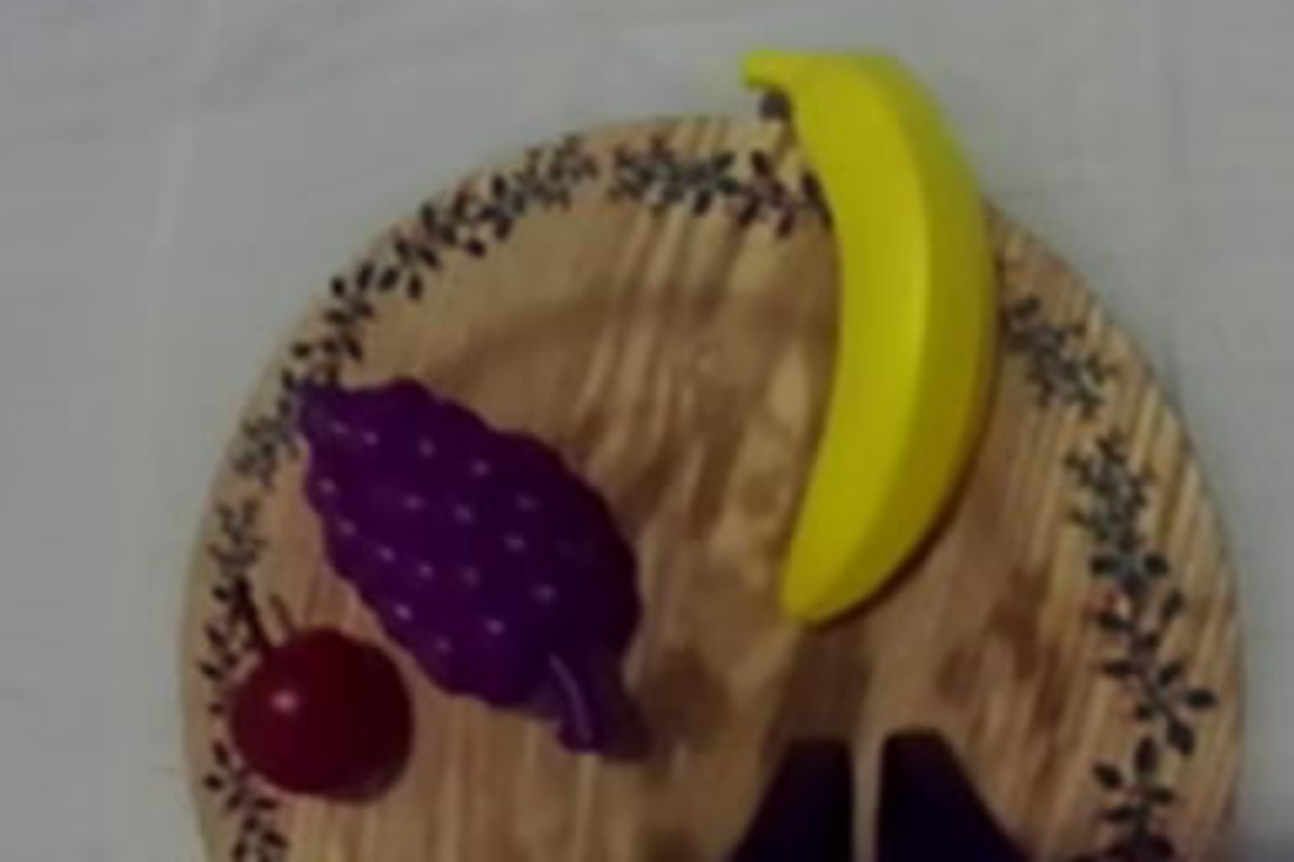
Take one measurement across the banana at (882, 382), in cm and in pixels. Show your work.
True span ≈ 13.8 cm
Edges: (858, 54), (897, 569)
Apparent span = √((897 - 858)² + (569 - 54)²) = 516 px
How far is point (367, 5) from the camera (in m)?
0.44
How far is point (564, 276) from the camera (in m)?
0.40
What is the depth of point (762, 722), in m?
0.36
